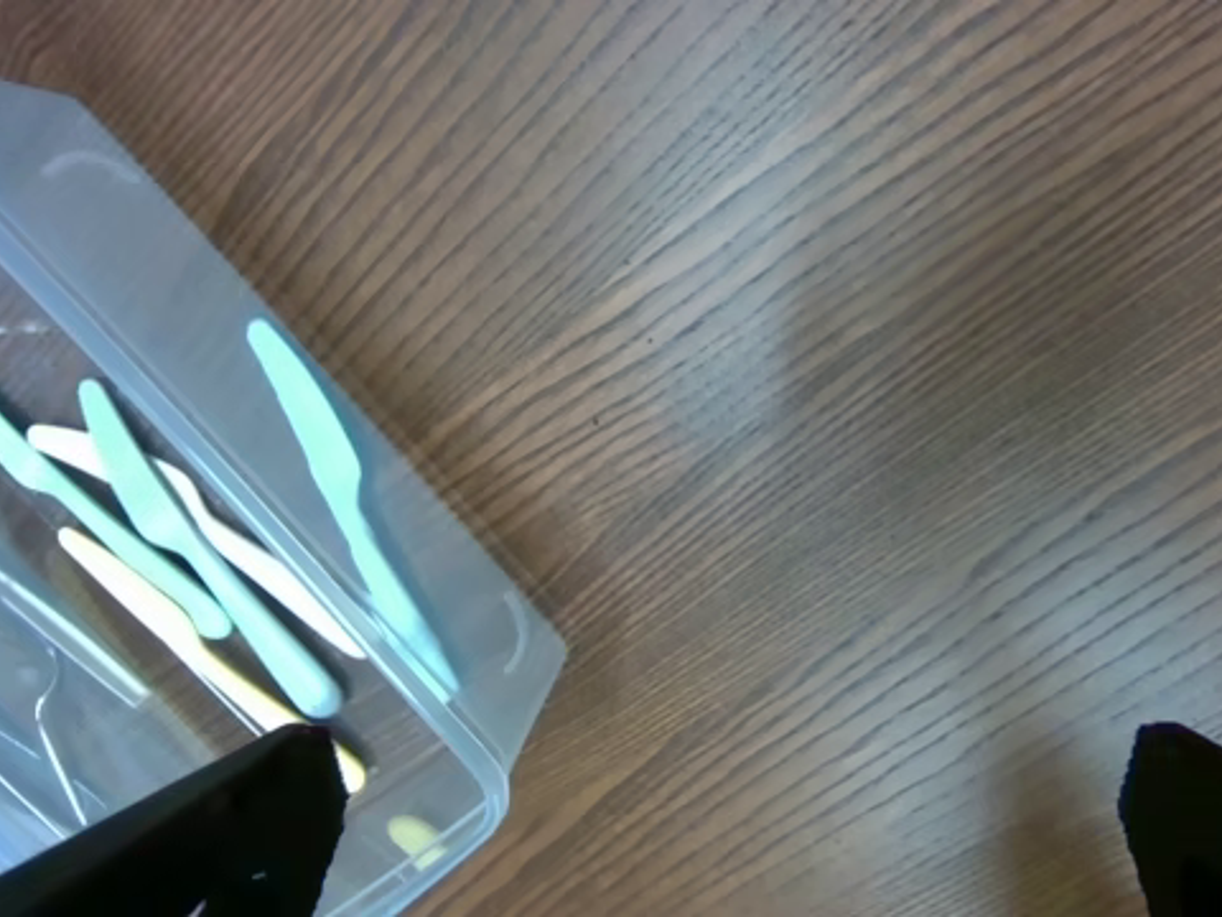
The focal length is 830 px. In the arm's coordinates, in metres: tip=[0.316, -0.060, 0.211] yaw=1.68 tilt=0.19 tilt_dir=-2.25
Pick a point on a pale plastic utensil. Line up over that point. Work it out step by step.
Pale plastic utensil: at (62, 444)
Going straight down, the gripper lands at: (803, 378)
Gap right in the picture: about -0.317 m
Gap up in the picture: about -0.037 m
Picture right, in the arm's axes = (cos(yaw), sin(yaw)) = (cos(1.68), sin(1.68)) = (-0.109, 0.994)
Picture up, in the arm's axes = (-sin(yaw), cos(yaw)) = (-0.994, -0.109)
Move = gap right * picture right + gap up * picture up = -0.317 * (-0.109, 0.994) + (-0.037) * (-0.994, -0.109) = (0.071, -0.311) m
New position = tip + move = (0.316, -0.060) + (0.071, -0.311) = (0.387, -0.371) m
Distance to move = sqrt(0.071^2 + (-0.311)^2) = 0.319 m
Lined up already (within 0.02 m)? 0.319 >= 0.02, so no
